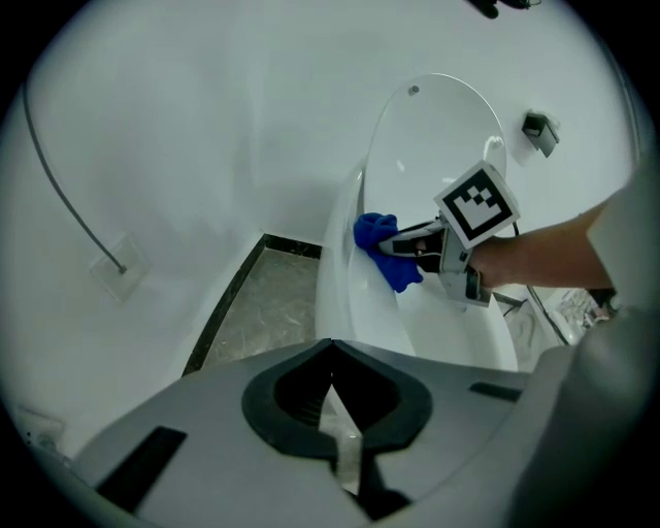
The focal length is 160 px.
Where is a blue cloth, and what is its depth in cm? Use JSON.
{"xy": [372, 228], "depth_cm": 22.4}
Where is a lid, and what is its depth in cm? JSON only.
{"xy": [414, 155], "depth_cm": 25.9}
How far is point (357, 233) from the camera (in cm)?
23.7
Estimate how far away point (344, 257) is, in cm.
25.0
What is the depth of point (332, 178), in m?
0.575
